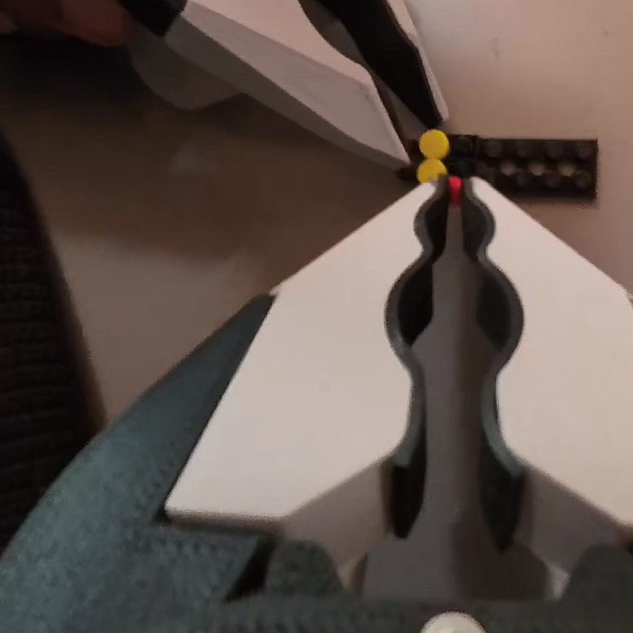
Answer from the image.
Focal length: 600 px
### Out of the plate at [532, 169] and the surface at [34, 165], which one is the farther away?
The surface at [34, 165].

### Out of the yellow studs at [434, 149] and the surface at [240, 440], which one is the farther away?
The yellow studs at [434, 149].

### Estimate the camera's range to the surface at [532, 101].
15.4cm.

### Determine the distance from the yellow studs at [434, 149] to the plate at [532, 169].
2.8cm.

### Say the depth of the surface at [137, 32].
15.3cm.

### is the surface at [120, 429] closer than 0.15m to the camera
Yes.

